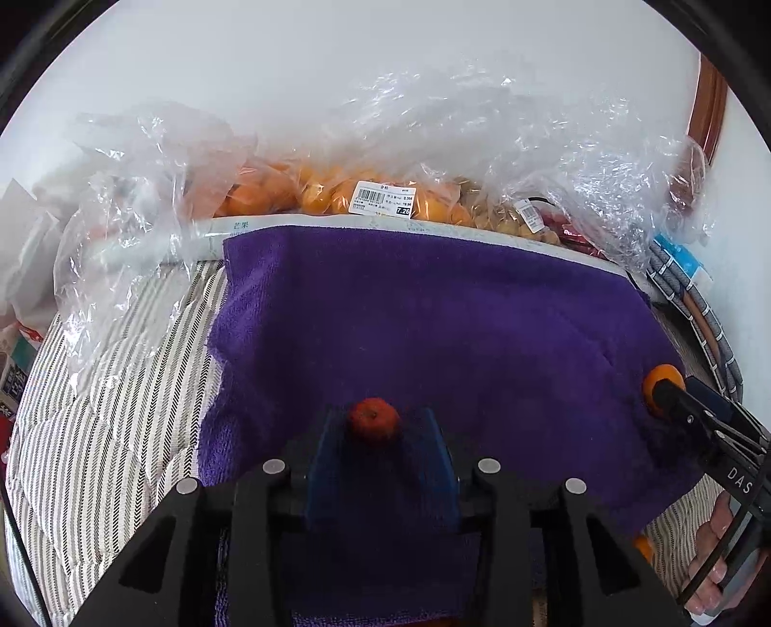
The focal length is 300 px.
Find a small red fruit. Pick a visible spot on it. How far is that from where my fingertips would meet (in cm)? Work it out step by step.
Where the fingertips would meet: at (380, 412), depth ≈ 13.1 cm
Small red fruit: at (373, 418), depth ≈ 12.4 cm
Ahead = object depth − fingertip depth = 12.4 − 13.1 = -0.7 cm
Right of the fingertips ≈ -0.3 cm
Down from the fingertips ≈ 0.1 cm
Distance = √(ahead² + right² + down²) = √((-0.7)² + (-0.3)² + 0.1²) = 0.8 cm
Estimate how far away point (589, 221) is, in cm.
24.5
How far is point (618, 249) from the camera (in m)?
0.241
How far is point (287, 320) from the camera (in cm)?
14.9
